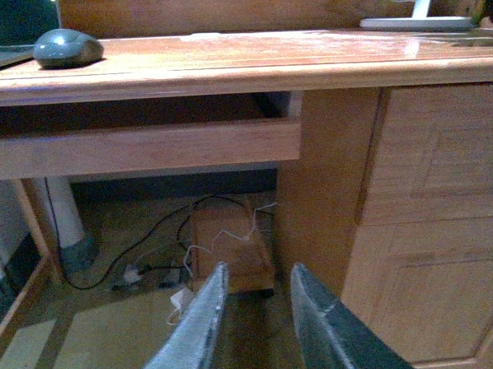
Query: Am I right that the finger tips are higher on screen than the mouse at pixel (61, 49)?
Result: No
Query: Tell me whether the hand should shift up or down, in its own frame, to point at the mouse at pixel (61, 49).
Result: Up
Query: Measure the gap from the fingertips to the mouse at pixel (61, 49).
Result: Approx. 38.7 cm
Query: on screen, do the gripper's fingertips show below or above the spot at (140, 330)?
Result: Above
